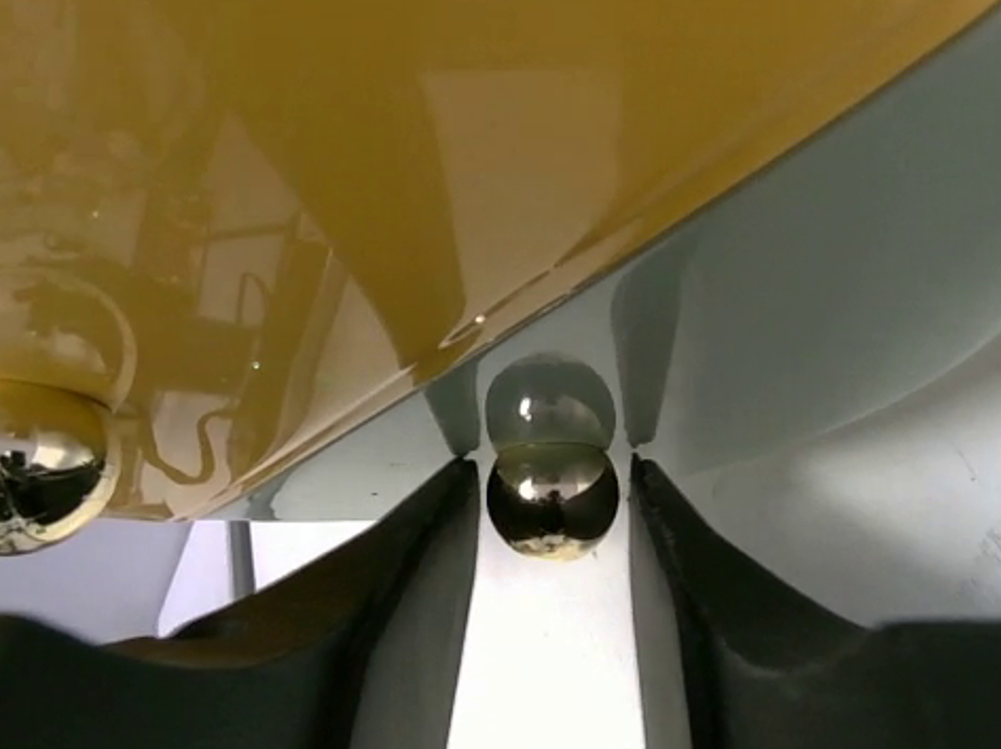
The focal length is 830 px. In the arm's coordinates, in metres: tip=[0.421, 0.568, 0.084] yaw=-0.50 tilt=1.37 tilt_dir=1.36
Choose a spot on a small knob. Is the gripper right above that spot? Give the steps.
Small knob: at (553, 470)
Going straight down, the gripper lands at: (553, 479)
Error right in the image ~ 0.013 m
Error up in the image ~ -0.002 m
Image right, in the arm's axes = (cos(yaw), sin(yaw)) = (cos(-0.50), sin(-0.50)) = (0.878, -0.479)
Image up, in the arm's axes = (-sin(yaw), cos(yaw)) = (0.479, 0.878)
Move = error right * image right + error up * image up = 0.013 * (0.878, -0.479) + (-0.002) * (0.479, 0.878) = (0.010, -0.008) m
New position = tip + move = (0.421, 0.568) + (0.010, -0.008) = (0.431, 0.560) m
Distance to move = sqrt(0.010**2 + (-0.008)**2) = 0.013 m
Lined up (within 0.02 m)? 0.013 < 0.02, so yes
